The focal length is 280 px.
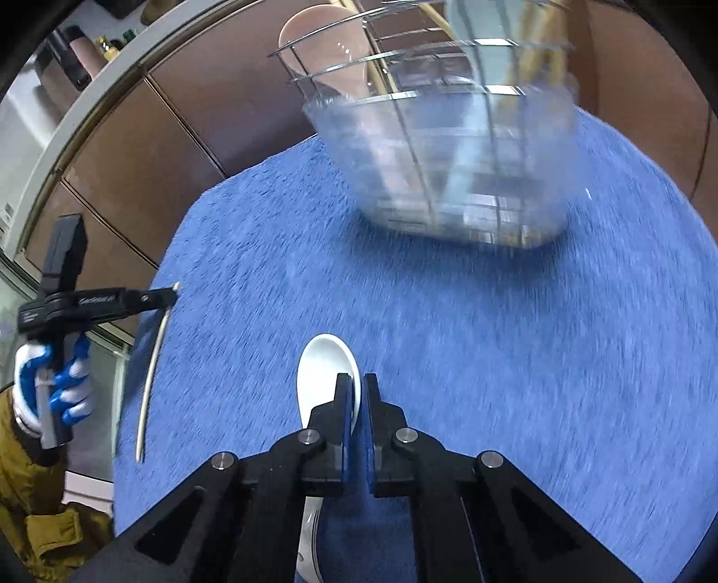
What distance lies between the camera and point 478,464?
0.212 feet

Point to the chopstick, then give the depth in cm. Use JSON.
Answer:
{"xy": [150, 371], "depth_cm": 21.5}

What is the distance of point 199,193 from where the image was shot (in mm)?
434

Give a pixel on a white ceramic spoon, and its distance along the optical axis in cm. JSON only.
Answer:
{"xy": [326, 368], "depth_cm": 14.8}

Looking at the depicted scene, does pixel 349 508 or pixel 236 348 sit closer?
pixel 349 508

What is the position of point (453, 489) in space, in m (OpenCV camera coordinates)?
(0.025, 0.044, 0.055)

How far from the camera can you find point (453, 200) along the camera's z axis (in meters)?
0.133

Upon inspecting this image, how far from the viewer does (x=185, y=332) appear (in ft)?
0.739

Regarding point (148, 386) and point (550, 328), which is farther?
point (148, 386)

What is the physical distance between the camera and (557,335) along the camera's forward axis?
11.7cm

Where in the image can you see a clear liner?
[449,148]

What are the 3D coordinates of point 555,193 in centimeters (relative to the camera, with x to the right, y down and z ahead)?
(10.9, -6.4, 11.0)

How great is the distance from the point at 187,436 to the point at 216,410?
0.040 m

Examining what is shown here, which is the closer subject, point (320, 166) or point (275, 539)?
point (275, 539)

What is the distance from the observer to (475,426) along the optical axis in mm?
115

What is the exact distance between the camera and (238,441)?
0.505 ft

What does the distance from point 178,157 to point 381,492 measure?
1.791 feet

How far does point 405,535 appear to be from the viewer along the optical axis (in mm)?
98

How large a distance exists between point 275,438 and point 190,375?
0.105m

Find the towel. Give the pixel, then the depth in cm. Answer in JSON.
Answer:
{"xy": [494, 359], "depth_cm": 12.7}

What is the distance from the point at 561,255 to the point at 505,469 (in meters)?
0.140
